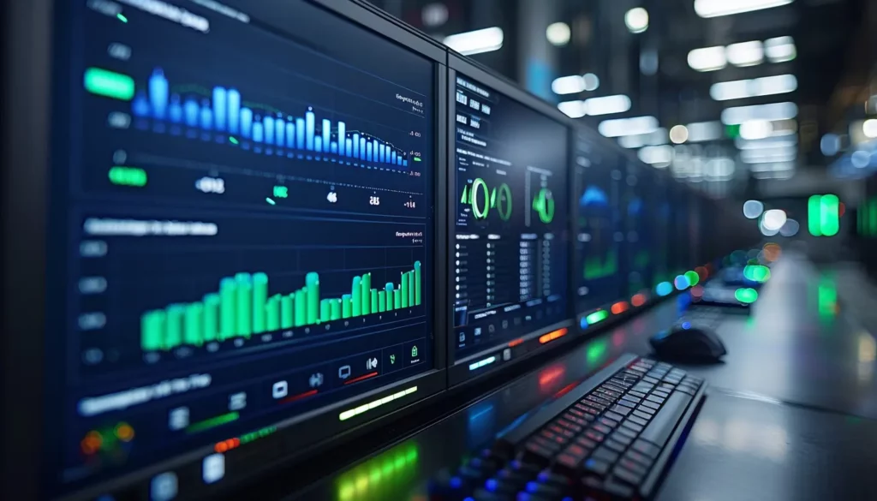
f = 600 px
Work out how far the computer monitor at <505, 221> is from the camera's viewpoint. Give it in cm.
~66.8 centimeters
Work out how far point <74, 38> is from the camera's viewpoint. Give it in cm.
~31.4 centimeters
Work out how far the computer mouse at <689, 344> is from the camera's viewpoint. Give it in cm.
~84.4 centimeters
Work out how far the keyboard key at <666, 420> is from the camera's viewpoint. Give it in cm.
~53.8 centimeters
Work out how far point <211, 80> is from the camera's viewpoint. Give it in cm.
~37.3 centimeters
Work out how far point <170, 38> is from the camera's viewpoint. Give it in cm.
~35.1 centimeters
